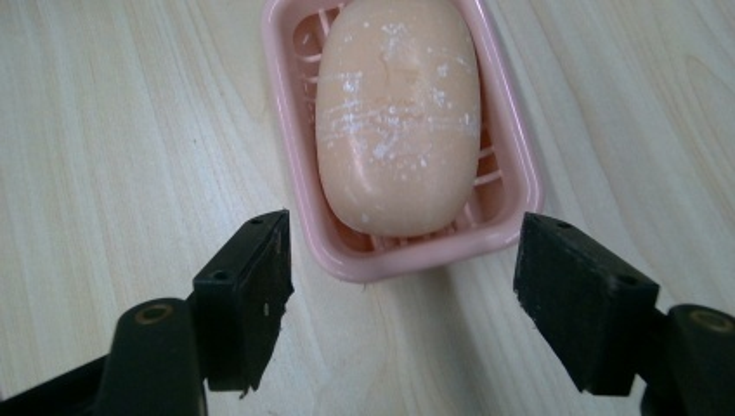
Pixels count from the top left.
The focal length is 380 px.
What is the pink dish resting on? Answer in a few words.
A pale wood-grain surface
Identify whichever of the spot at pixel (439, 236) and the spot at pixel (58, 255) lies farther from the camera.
the spot at pixel (58, 255)
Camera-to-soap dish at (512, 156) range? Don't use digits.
thirteen centimetres
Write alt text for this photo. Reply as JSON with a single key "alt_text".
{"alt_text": "A peach-coloured bar of soap with white flecks sits in a pink slatted dish on a pale wood-grain surface, with two black gripper fingers in front."}
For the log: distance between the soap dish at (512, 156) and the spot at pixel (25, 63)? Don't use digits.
twenty-four centimetres
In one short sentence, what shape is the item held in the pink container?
It is a rounded oblong with smoothly curved edges.
